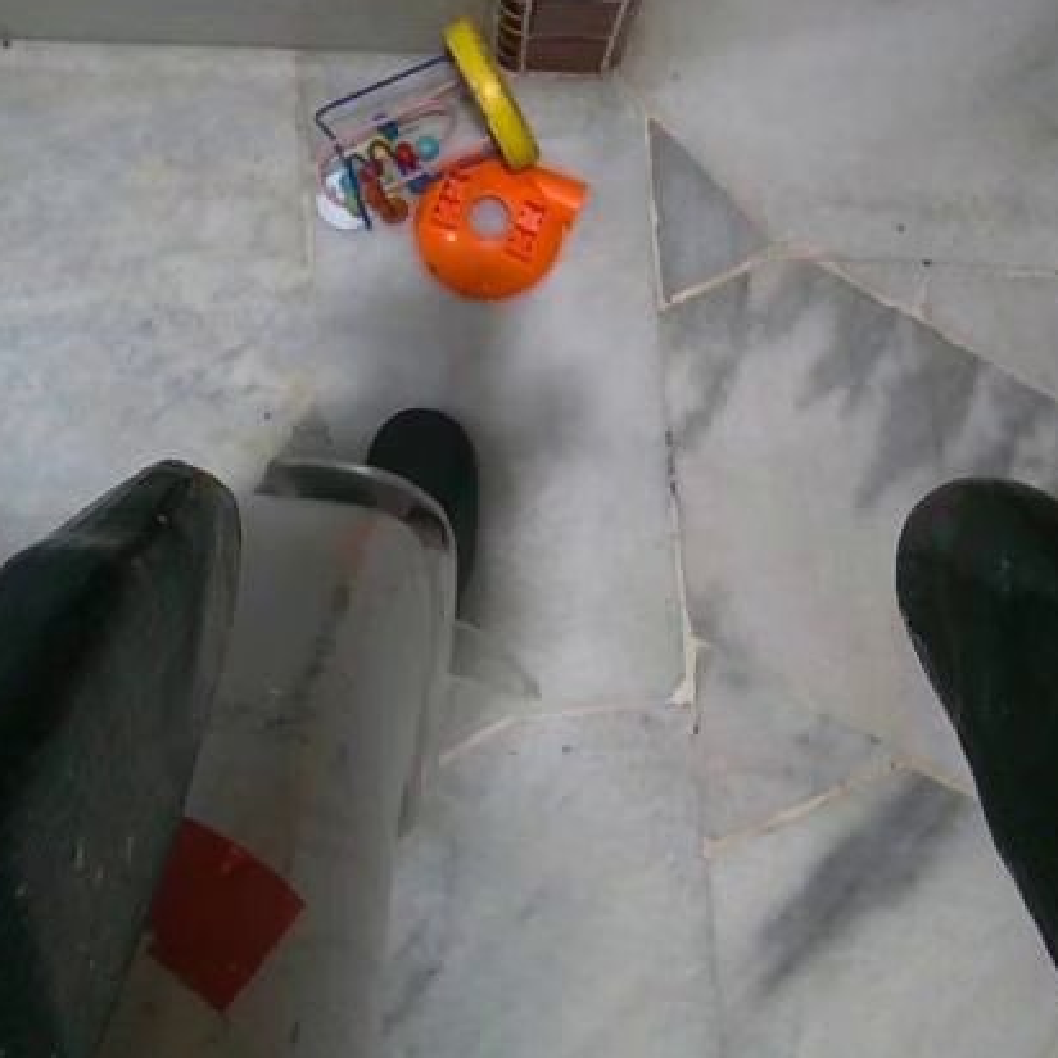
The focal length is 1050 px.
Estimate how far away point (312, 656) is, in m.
0.162
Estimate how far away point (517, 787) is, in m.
0.643
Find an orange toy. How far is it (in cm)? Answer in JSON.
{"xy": [484, 263], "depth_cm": 62.3}
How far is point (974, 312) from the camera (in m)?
0.644
